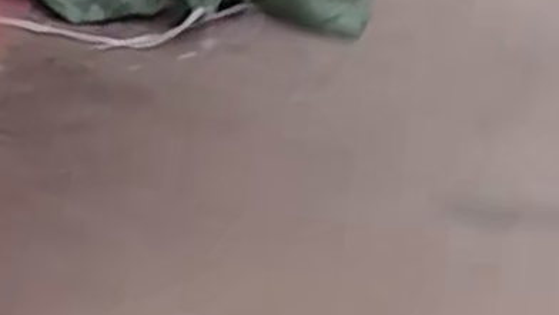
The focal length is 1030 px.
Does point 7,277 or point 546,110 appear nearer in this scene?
point 7,277

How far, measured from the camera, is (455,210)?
1.490 meters

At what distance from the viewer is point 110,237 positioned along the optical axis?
1.347 meters

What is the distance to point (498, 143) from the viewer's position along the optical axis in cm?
160.4

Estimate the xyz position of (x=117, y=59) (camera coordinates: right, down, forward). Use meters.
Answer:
(-0.276, -0.168, 1.748)

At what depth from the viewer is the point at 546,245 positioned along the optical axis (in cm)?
146.9

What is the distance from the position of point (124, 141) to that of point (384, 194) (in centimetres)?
39.8

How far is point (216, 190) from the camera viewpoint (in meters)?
1.589

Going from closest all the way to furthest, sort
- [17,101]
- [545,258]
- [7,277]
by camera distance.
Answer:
[7,277]
[545,258]
[17,101]

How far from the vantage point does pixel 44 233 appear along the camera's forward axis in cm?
136.7

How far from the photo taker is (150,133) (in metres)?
1.535

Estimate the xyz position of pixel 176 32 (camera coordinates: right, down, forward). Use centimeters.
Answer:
(-17.7, -21.5, 175.4)

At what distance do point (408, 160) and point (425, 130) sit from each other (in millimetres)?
64

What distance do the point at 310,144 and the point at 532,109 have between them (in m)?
0.348

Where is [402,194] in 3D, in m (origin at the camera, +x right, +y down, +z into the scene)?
(0.184, 0.055, 1.566)

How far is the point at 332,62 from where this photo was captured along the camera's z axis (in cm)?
173.2

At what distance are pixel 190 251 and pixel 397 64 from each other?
1.940ft

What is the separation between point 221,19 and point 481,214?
0.557 m

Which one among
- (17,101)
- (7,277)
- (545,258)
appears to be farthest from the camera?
(17,101)

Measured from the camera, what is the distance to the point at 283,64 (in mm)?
1712

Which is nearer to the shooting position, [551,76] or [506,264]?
[506,264]

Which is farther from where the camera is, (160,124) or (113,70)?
(113,70)

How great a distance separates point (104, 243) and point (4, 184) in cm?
21.6
